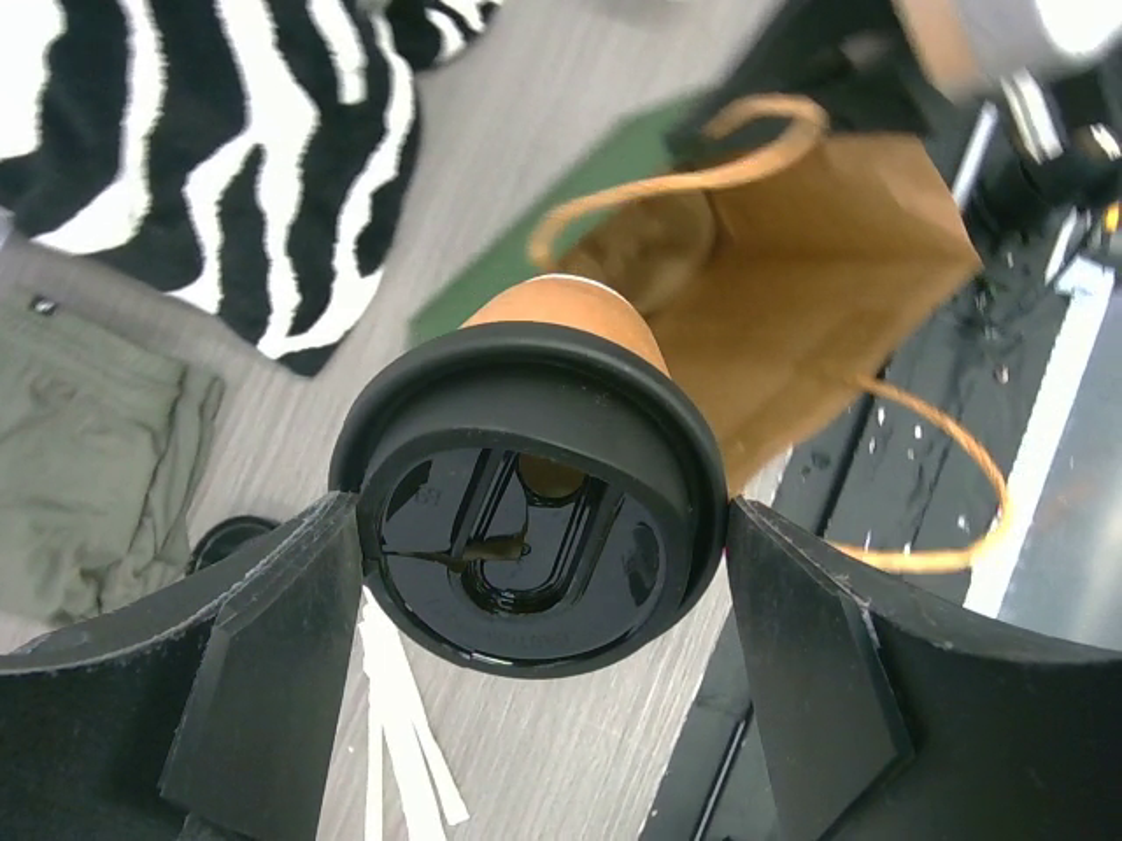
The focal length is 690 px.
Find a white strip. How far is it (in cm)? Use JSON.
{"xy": [1089, 281], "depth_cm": 50.7}
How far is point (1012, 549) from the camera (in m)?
0.49
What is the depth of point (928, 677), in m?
0.07
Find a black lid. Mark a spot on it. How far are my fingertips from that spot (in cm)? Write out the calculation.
Where the fingertips would meet: pixel (547, 508), depth ≈ 14.9 cm
Black lid: pixel (539, 477), depth ≈ 13.8 cm
Forward = object depth - fingertip depth = 13.8 - 14.9 = -1.1 cm
Right of the fingertips ≈ -0.1 cm
Down from the fingertips ≈ -0.8 cm
Distance = √(forward² + right² + down²) = √((-1.1)² + (-0.1)² + (-0.8)²) = 1.4 cm
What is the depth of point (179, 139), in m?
0.45
